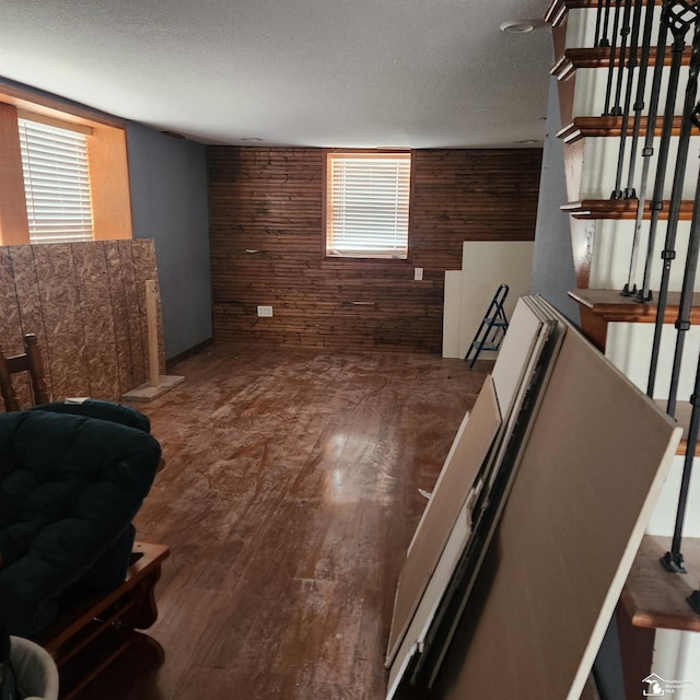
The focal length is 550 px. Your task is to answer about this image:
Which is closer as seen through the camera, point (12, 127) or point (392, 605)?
point (392, 605)

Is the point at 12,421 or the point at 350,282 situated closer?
the point at 12,421

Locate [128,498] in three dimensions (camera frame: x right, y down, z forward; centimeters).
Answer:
(-66, 44, 164)

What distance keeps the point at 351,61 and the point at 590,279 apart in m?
1.96

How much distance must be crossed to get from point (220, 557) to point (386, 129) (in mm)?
3845

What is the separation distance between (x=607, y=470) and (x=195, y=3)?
220 centimetres

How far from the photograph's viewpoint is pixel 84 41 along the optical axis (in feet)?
8.41

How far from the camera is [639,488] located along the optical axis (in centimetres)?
72

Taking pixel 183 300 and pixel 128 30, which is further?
pixel 183 300

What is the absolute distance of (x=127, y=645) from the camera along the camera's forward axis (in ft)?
6.20

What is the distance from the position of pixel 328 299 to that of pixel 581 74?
16.0 feet

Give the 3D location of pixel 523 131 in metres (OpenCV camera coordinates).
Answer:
(1.51, -1.90, 4.79)

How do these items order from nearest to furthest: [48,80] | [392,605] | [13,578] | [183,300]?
[13,578], [392,605], [48,80], [183,300]

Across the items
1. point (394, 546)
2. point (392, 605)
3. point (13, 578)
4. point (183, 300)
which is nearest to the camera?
point (13, 578)

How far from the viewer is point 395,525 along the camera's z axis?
2.74 m

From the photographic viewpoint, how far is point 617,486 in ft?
2.59

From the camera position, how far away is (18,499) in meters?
1.68

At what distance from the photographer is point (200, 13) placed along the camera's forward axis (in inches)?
86.7

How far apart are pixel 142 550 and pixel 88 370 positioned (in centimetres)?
247

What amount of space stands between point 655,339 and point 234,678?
1.64 meters

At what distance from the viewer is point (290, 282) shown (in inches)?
255

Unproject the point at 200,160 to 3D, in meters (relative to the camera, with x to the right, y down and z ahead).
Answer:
(-1.67, -2.13, 6.18)

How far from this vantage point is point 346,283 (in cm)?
639
